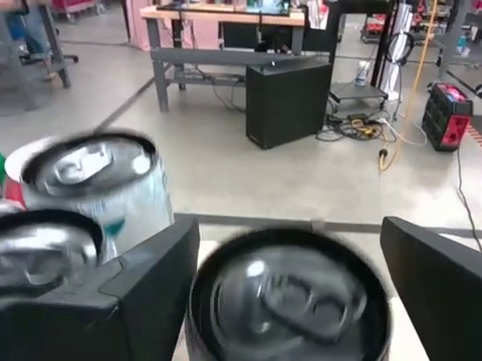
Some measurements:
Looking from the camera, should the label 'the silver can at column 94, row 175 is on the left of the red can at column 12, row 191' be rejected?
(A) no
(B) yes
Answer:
(B)
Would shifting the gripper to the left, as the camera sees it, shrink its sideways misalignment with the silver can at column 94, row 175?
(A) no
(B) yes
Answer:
(B)
